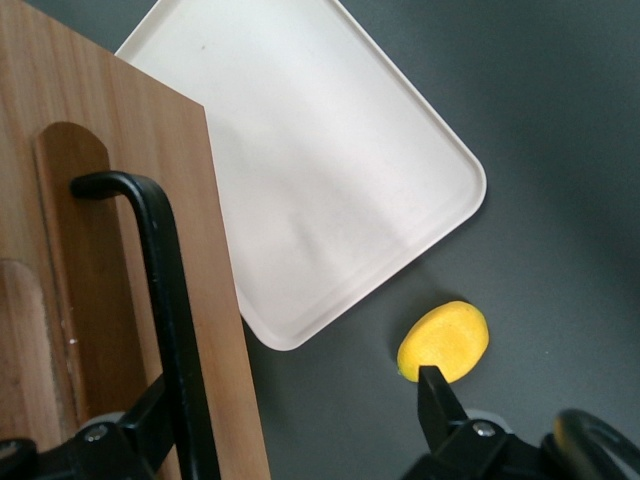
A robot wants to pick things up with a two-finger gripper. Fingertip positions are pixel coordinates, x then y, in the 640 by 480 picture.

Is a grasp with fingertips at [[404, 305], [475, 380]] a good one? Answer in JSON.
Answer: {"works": true}

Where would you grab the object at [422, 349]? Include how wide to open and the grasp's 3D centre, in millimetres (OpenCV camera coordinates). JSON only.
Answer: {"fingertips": [[409, 310], [474, 371]], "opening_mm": 75, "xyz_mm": [104, 89, 341]}

